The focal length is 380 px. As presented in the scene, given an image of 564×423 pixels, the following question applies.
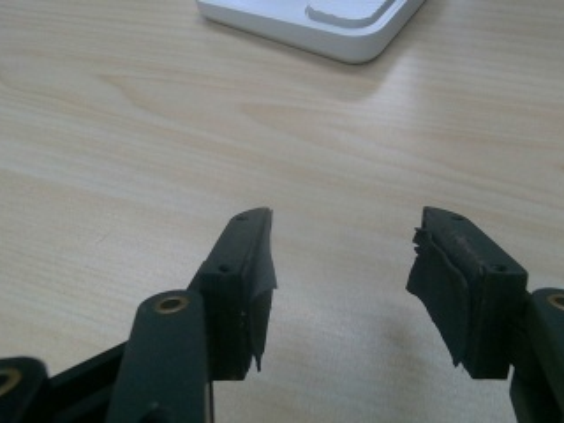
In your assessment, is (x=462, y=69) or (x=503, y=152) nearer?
(x=503, y=152)

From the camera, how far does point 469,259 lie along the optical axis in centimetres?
7.2

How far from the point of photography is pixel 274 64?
20.7 cm

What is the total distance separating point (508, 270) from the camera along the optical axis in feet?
0.218

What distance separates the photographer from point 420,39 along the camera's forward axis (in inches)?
8.19

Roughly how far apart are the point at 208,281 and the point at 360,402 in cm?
7.1

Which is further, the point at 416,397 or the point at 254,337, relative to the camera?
the point at 416,397

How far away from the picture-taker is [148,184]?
169mm

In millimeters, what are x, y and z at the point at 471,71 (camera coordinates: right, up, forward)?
(97, 72, 189)

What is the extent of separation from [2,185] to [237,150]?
104mm

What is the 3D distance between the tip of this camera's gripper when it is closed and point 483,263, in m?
0.047

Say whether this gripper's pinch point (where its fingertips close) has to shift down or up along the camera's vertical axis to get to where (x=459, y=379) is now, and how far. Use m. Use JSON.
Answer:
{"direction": "down", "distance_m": 0.042}

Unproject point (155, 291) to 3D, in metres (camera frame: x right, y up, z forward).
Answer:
(-0.045, -0.029, 0.141)

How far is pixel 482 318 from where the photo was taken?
6.8cm

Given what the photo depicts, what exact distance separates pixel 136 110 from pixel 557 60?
0.217m

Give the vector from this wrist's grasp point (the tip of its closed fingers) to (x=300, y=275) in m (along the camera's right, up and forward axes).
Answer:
(-0.011, -0.015, 0.027)

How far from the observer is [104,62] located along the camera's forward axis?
0.221 meters

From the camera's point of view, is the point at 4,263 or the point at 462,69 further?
the point at 462,69

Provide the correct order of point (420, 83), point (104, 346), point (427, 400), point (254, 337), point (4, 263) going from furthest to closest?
point (420, 83) > point (4, 263) > point (104, 346) > point (427, 400) > point (254, 337)

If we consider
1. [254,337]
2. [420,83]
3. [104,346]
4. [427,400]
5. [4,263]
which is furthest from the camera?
[420,83]

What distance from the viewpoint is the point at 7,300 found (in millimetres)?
146

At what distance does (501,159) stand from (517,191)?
1.7 cm

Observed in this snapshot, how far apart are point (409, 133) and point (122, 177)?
12.9 centimetres

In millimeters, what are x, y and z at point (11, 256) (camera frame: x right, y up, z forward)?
(-105, -17, 156)

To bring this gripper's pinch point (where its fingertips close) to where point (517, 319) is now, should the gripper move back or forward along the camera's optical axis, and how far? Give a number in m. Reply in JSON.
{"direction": "back", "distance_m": 0.044}

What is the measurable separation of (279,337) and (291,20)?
0.526ft

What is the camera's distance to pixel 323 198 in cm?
15.5
